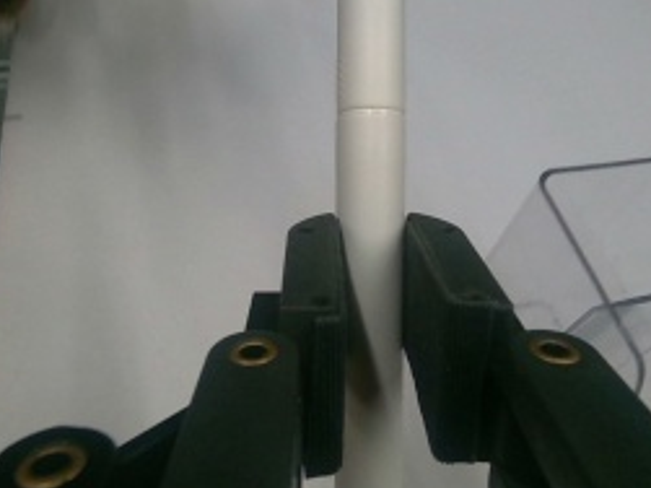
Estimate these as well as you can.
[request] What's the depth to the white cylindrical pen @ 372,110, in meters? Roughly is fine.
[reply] Approx. 0.09 m
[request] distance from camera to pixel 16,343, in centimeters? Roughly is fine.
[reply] Approx. 22 cm
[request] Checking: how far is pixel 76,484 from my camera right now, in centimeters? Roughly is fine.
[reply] Approx. 5 cm
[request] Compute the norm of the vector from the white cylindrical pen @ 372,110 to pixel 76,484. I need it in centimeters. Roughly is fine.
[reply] Approx. 6 cm
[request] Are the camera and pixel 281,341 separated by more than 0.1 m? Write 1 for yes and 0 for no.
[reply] 0
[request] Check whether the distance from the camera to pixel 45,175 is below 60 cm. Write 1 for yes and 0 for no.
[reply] 1
